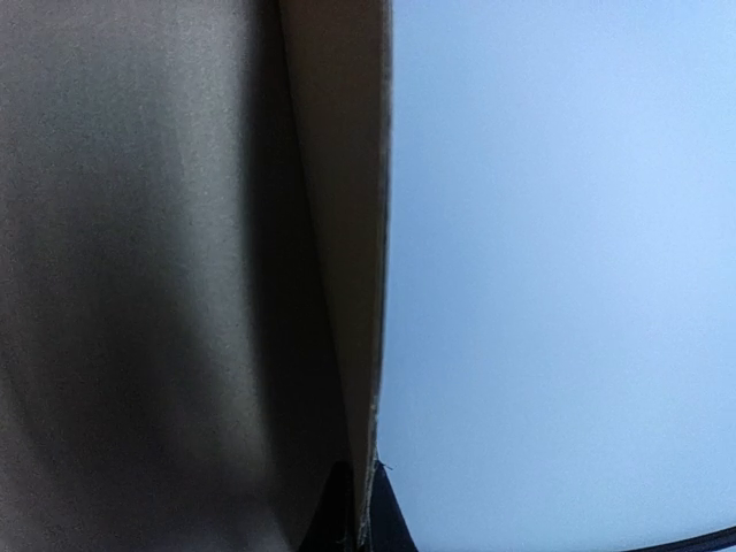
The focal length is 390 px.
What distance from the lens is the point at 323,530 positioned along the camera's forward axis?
6.2cm
